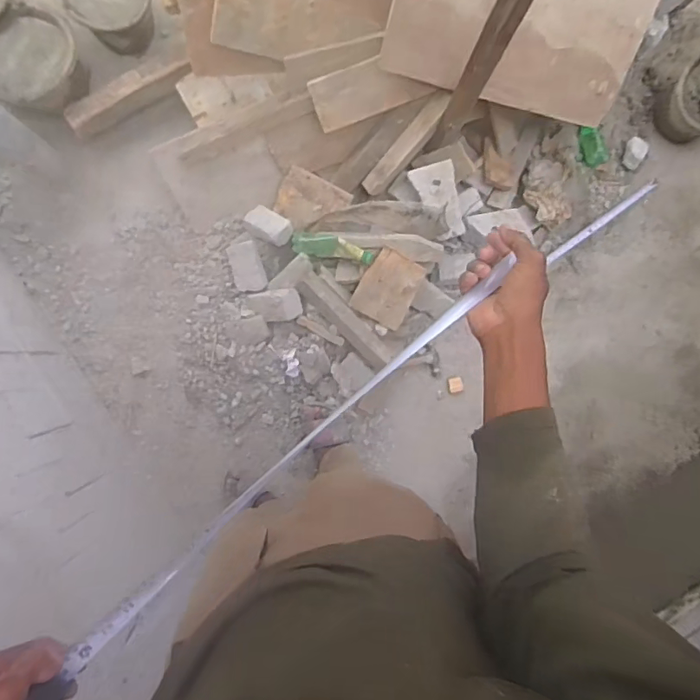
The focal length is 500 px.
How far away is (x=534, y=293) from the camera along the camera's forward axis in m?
0.520

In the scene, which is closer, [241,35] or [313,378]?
[241,35]

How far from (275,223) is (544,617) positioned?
3.799 ft

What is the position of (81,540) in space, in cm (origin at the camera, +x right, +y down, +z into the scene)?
(-51.8, 36.6, 96.3)

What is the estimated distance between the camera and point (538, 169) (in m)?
1.457

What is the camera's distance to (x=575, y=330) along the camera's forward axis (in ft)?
5.130

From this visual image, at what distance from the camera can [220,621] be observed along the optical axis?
414mm

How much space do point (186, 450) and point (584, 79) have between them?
1.471 meters

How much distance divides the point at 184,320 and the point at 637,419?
4.675 feet

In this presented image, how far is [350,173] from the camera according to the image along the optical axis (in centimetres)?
139.0

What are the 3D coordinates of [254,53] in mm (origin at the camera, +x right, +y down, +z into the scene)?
(-223, -691, 1166)

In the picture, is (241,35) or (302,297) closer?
(241,35)

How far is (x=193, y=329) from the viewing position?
139.5 centimetres

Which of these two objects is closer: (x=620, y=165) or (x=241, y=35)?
(x=241, y=35)

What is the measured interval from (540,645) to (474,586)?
11.8 centimetres

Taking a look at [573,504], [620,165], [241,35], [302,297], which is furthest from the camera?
[620,165]

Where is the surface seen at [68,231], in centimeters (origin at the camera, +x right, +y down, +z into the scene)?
(-80.3, -33.7, 142.5)

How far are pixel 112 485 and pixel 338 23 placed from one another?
1.213 metres

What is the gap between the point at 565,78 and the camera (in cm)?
128.9

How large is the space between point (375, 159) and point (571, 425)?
1.009 m

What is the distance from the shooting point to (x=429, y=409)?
1502 millimetres

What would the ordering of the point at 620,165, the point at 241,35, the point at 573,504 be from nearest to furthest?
1. the point at 573,504
2. the point at 241,35
3. the point at 620,165

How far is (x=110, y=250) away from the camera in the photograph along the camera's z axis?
56.56 inches
